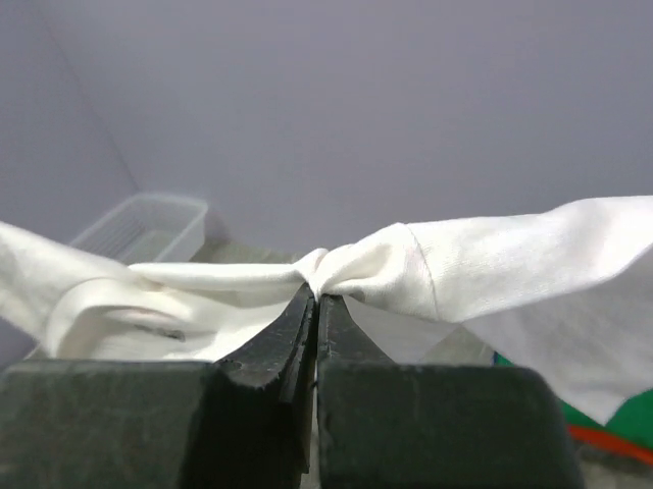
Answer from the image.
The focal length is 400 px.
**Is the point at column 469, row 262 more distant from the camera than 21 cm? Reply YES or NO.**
NO

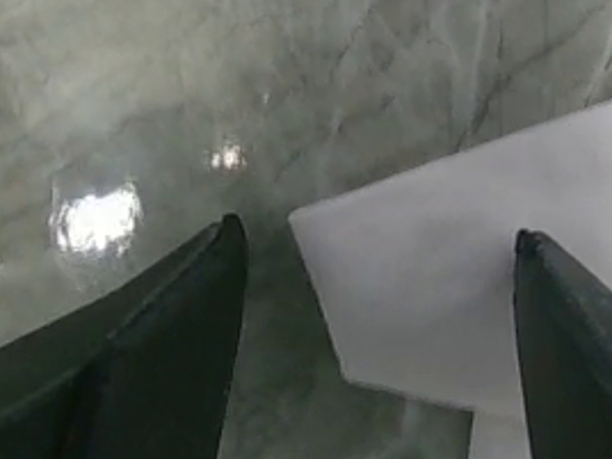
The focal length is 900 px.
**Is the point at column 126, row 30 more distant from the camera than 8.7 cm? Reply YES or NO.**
YES

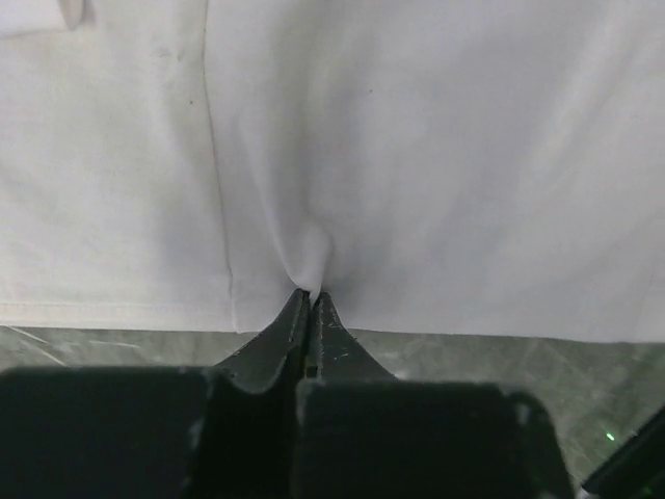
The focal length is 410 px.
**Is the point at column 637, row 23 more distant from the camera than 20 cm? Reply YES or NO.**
NO

